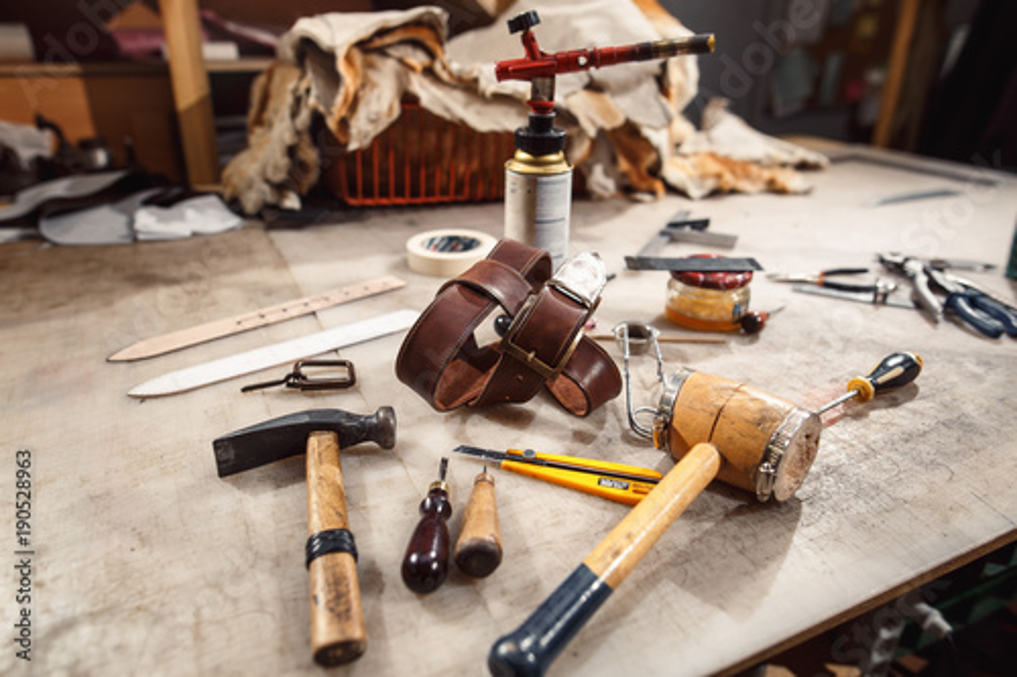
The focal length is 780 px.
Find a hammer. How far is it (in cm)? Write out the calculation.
Pixel: (320, 511)
Opposite edges: (300, 413), (348, 661)
Span in the image = sqrt((348 - 300)**2 + (661 - 413)**2) = 253 px
True span ~ 17.2 cm
Depth = focal length * true span / span in the image = 780 * 17.2 / 253 = 53.0 cm
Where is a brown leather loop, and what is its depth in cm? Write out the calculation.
Pixel: (519, 348)
Opposite edges: (409, 332), (613, 360)
Span in the image = sqrt((613 - 409)**2 + (360 - 332)**2) = 206 px
True span ~ 17.5 cm
Depth = focal length * true span / span in the image = 780 * 17.5 / 206 = 66.3 cm
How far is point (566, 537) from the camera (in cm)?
55.3
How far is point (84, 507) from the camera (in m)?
0.575
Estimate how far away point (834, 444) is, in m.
0.658
